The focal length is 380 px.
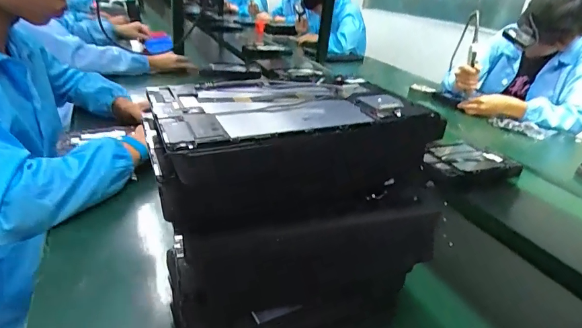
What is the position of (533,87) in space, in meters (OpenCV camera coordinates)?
(0.981, -0.311, 1.527)

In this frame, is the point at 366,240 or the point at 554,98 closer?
the point at 366,240

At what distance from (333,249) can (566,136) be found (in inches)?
54.07

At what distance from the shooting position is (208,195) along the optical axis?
11.31 inches

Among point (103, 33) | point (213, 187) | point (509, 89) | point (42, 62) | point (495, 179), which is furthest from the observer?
point (103, 33)

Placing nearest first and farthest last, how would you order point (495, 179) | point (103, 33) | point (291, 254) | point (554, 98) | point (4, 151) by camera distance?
point (291, 254) → point (4, 151) → point (495, 179) → point (554, 98) → point (103, 33)

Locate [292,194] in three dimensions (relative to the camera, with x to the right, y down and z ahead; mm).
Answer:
(1, 25, 313)

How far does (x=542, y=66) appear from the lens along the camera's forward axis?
1.452m

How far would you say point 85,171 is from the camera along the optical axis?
1.982 ft

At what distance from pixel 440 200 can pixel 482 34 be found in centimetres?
102.2

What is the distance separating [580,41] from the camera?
137.2 centimetres

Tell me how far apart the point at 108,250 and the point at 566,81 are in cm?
167.7

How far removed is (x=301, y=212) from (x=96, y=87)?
103.0 cm

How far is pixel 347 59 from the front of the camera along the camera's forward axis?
7.793 ft

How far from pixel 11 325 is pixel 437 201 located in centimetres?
96.9

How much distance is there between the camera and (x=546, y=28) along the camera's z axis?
4.359 ft

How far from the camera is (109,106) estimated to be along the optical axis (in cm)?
105.5

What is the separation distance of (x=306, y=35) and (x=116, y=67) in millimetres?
1328

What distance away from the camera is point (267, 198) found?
1.004 feet

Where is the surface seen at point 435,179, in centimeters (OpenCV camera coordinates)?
(33.7, 3.5, 88.4)

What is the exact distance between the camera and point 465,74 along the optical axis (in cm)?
137.9

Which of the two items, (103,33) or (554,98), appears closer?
(554,98)

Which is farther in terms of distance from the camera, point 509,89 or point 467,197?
point 509,89
